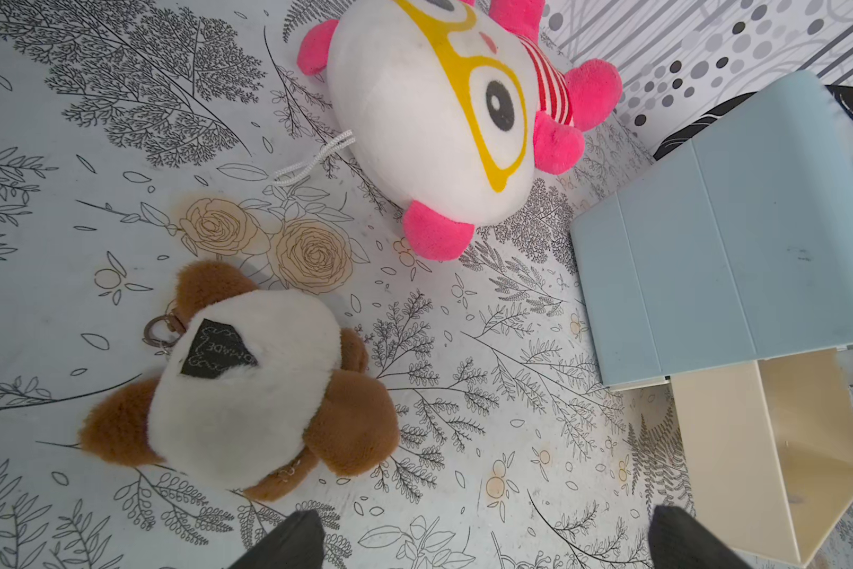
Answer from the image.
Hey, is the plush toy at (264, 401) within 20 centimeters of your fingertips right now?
Yes
